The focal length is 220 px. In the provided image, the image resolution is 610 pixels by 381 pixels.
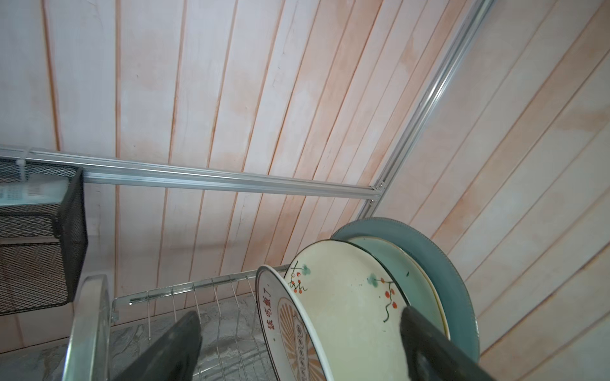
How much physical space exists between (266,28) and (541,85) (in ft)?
2.009

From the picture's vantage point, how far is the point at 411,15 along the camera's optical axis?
1.691 ft

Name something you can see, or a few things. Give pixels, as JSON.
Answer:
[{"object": "orange-sunburst white plate", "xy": [288, 331]}]

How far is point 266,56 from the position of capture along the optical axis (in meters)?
0.404

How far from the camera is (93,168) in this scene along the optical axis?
1.015ft

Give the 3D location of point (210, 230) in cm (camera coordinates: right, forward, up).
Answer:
(-22.9, 51.3, -9.2)

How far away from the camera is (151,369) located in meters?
0.062

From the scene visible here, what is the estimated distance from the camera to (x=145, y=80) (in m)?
0.328

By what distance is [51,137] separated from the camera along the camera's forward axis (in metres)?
0.298

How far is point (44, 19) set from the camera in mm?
254

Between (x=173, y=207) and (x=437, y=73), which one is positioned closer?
(x=173, y=207)

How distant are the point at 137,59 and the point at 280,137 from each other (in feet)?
0.888

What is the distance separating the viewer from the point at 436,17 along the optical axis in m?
0.550

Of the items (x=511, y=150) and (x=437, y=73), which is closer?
(x=511, y=150)

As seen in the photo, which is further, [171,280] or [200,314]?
[200,314]

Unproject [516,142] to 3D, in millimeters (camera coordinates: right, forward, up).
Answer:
(503, 528, 105)

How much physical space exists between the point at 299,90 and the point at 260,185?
212mm

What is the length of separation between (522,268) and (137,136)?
0.836m
